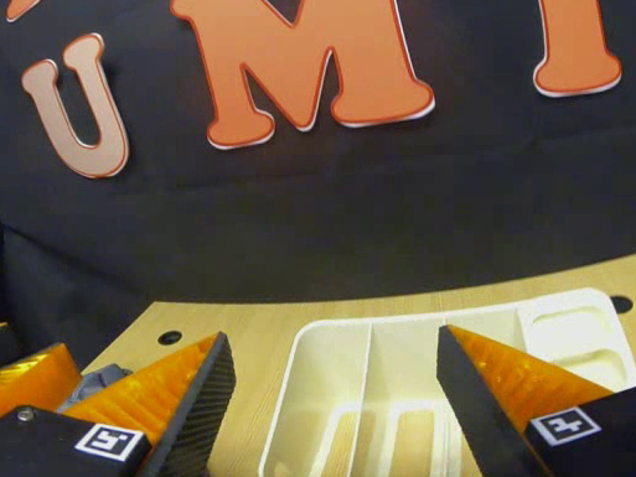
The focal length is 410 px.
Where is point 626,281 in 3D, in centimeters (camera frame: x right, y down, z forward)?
(54.7, 11.7, 55.3)

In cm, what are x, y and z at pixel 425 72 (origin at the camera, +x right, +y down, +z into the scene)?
(14.7, -24.8, 47.5)

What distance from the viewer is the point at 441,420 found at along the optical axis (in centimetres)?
44.1

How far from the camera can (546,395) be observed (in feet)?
0.31

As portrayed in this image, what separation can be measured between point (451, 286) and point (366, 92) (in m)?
0.42

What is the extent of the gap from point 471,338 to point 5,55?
1022mm

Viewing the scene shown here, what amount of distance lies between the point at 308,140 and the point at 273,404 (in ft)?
1.50

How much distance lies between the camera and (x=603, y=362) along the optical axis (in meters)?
0.29

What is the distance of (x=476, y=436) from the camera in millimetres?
102

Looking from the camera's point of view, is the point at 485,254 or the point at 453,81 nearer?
the point at 453,81

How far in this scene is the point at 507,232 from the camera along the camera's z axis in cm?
60.6

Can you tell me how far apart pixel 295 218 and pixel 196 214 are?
0.631ft

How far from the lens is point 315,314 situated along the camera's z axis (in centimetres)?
77.6

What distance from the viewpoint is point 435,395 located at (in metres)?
0.46

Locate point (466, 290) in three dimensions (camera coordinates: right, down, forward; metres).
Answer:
(0.279, 0.119, 0.712)

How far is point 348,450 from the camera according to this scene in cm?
43.4

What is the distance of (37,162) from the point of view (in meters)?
0.74

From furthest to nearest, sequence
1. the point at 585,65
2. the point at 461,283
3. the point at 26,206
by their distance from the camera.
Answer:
the point at 26,206 > the point at 461,283 > the point at 585,65

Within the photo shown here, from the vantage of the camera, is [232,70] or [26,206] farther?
[26,206]

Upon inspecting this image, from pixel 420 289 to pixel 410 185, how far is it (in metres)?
0.24

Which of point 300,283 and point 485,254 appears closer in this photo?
point 485,254

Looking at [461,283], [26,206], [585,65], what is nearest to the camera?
[585,65]

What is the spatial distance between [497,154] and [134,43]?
0.61m
